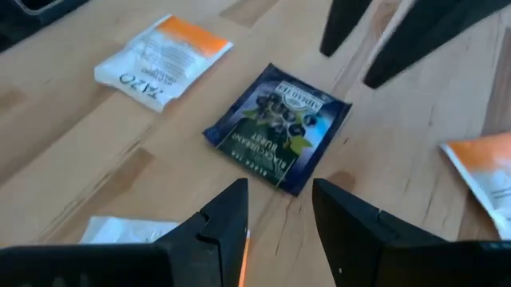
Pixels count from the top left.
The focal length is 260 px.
Prompt: Guess how far the dark sachet seen at x=274, y=131 is from the lens.
Response: About 15.8 cm

Prompt: How wide should I open the fingers to get around the dark sachet seen at x=274, y=131?
Response: About 6.3 cm

